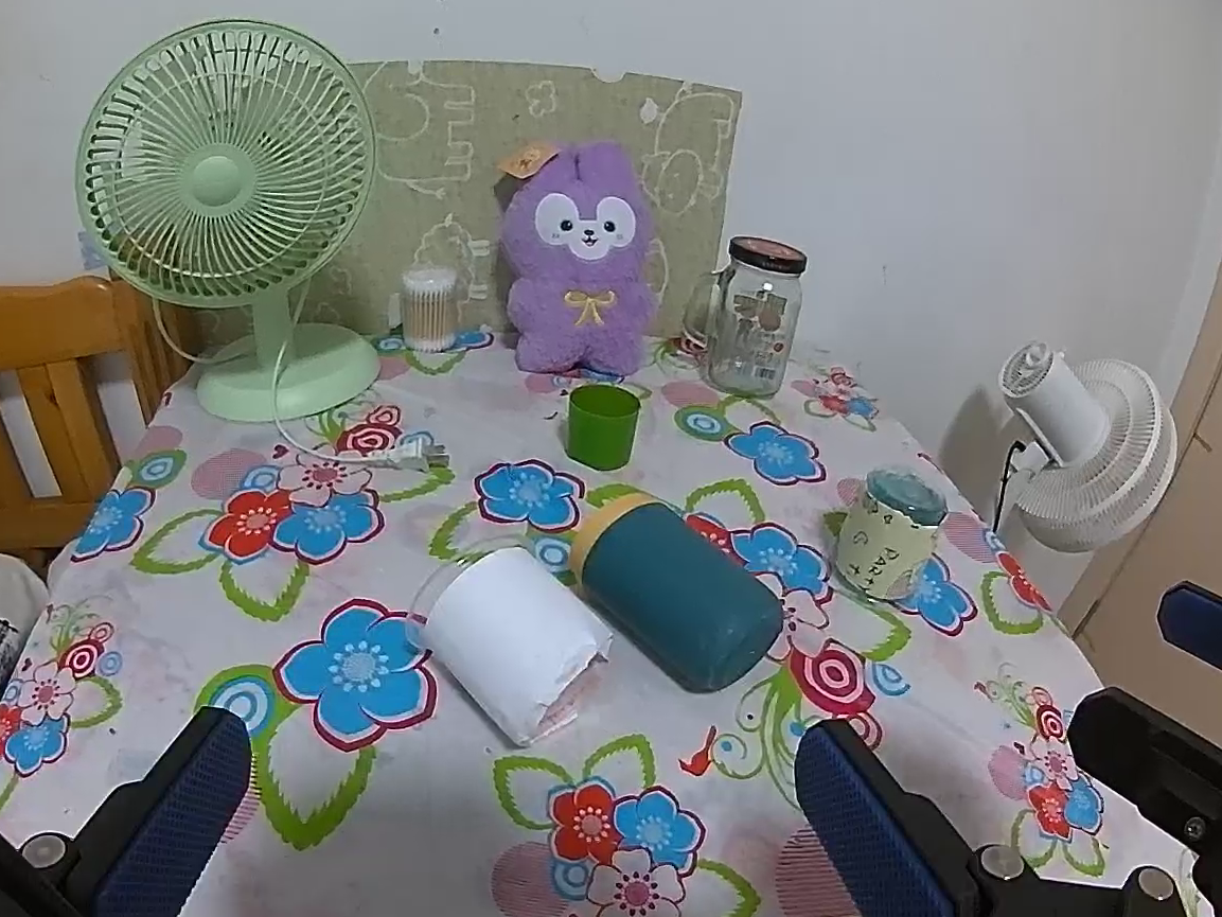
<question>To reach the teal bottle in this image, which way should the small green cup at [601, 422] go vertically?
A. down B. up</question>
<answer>A</answer>
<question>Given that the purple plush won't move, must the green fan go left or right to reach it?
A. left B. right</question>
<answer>B</answer>
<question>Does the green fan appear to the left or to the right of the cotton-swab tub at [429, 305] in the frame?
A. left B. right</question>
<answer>A</answer>
